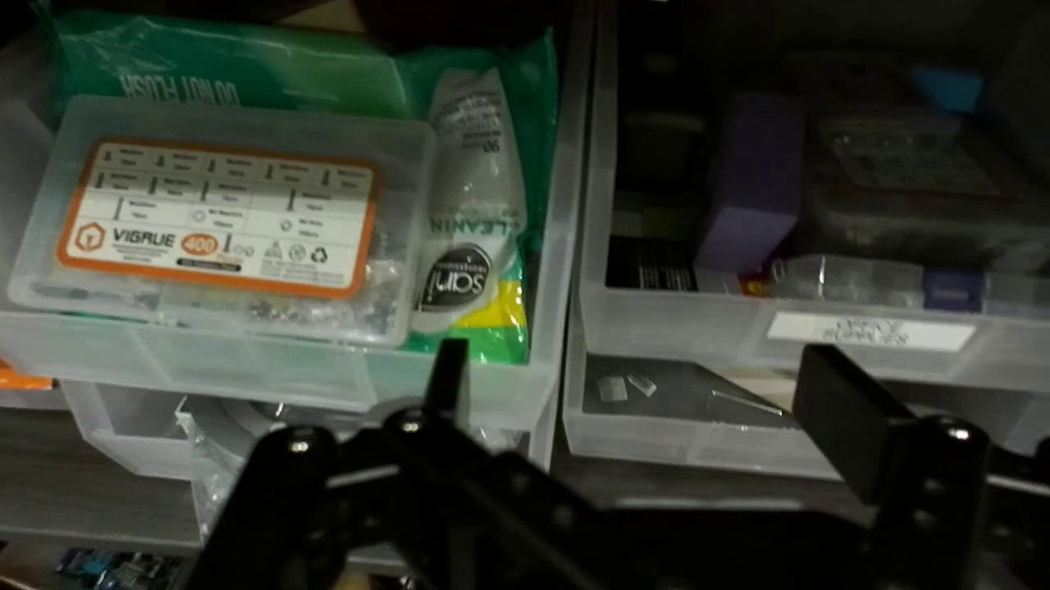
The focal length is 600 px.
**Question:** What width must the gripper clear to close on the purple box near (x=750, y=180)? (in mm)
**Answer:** 47

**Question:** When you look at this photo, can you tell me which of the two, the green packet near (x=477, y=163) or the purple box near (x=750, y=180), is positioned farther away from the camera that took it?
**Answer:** purple box

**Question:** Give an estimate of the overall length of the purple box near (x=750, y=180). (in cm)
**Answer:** 10.5

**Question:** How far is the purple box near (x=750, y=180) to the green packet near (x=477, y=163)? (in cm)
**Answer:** 14.9

